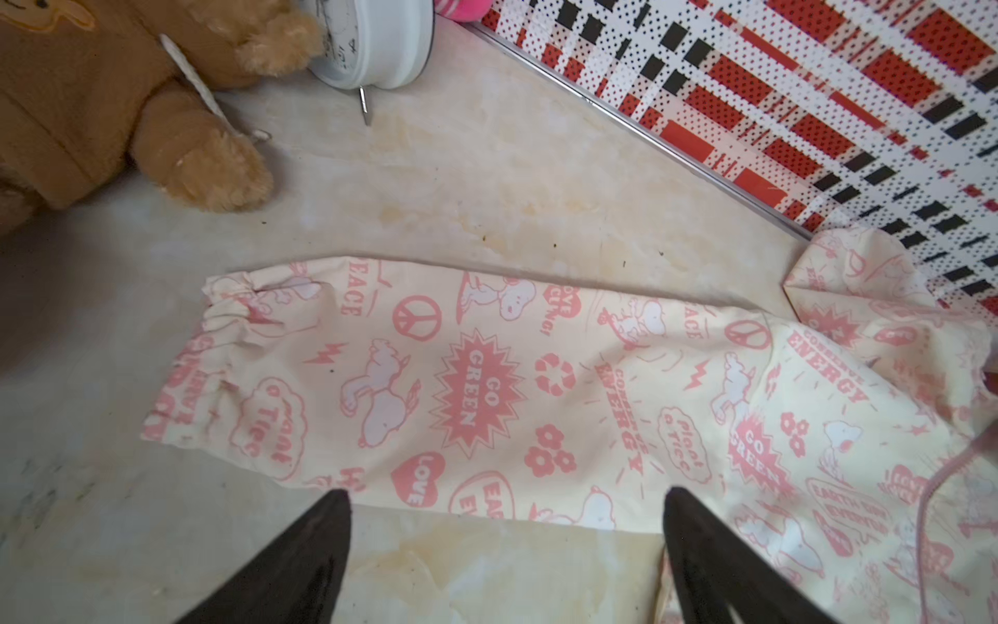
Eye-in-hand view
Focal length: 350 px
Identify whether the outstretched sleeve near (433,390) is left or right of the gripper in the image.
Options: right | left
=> left
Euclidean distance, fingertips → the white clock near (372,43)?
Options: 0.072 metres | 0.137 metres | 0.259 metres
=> 0.259 metres
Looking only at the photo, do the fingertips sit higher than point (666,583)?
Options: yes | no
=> yes
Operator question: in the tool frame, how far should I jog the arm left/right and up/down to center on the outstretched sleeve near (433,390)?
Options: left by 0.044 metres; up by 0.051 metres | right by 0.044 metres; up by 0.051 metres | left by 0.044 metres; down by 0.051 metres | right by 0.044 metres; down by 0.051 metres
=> left by 0.044 metres; down by 0.051 metres
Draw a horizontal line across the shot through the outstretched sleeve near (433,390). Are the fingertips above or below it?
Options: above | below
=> below
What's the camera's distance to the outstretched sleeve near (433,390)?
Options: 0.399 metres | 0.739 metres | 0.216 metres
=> 0.216 metres
